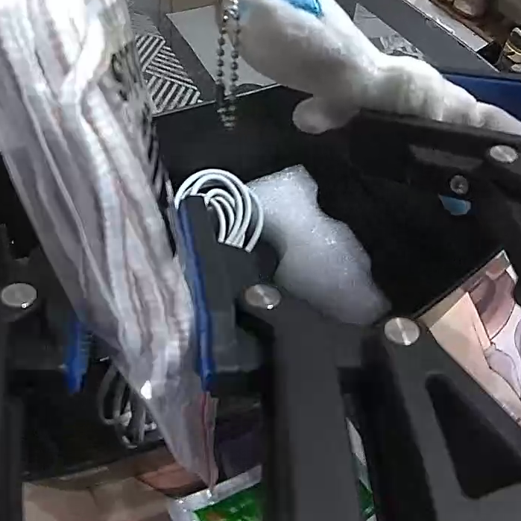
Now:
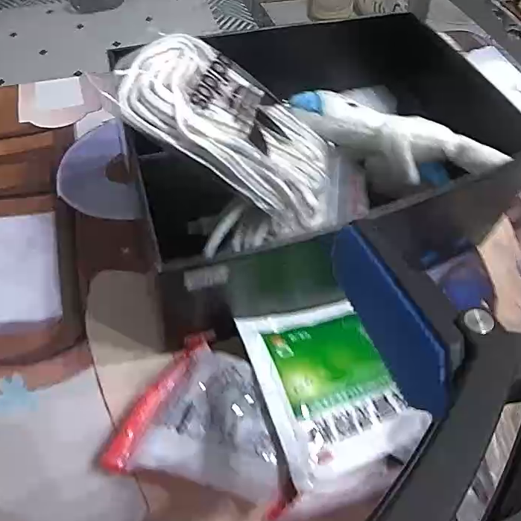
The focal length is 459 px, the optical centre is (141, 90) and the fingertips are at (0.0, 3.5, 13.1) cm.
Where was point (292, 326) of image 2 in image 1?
[228, 492]
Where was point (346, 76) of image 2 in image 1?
[259, 156]
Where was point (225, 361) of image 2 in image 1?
out of view
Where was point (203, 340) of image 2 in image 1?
out of view
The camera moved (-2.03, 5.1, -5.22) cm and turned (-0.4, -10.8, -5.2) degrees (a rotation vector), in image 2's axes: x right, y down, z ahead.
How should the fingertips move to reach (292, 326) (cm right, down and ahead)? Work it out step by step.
Same point in image 1: (228, 492)
Lens distortion: too large to triangulate
Estimated depth ≈ 15.5 cm
Right of the camera ≈ 5.9 cm
Down from the camera ≈ 9.2 cm
From the fingertips = (right, down, depth) - fingertips = (5.9, 9.2, 15.5) - (0.0, 3.5, 13.1) = (5.9, 5.7, 2.4) cm
Would closing now pinch that exact spot? no
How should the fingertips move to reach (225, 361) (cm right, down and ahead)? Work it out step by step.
Same point in image 1: out of view, so can't triangulate
Estimated depth ≈ 14.2 cm
Right of the camera ≈ 3.0 cm
Down from the camera ≈ 9.7 cm
From the fingertips = (right, down, depth) - fingertips = (3.0, 9.7, 14.2) - (0.0, 3.5, 13.1) = (3.0, 6.2, 1.1) cm
Would closing now pinch that exact spot? no
